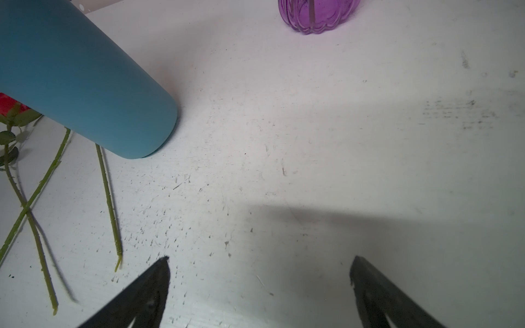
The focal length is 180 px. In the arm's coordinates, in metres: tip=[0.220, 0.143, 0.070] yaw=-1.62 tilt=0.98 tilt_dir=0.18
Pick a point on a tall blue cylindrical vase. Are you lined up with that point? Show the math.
Tall blue cylindrical vase: pixel (66, 71)
Where the gripper would land if lowered vertically: (284, 264)
Error right in the picture ≈ -0.145 m
Error up in the picture ≈ 0.130 m
Picture right, in the arm's axes = (cos(yaw), sin(yaw)) = (cos(-1.62), sin(-1.62)) = (-0.049, -0.999)
Picture up, in the arm's axes = (-sin(yaw), cos(yaw)) = (0.999, -0.049)
Move = error right × picture right + error up × picture up = -0.145 × (-0.049, -0.999) + 0.130 × (0.999, -0.049) = (0.137, 0.138) m
New position = tip + move = (0.220, 0.143) + (0.137, 0.138) = (0.357, 0.281) m
Length of the move = √(0.137² + 0.138²) = 0.194 m
Lined up (within 0.02 m)? 0.194 ≥ 0.02, so no
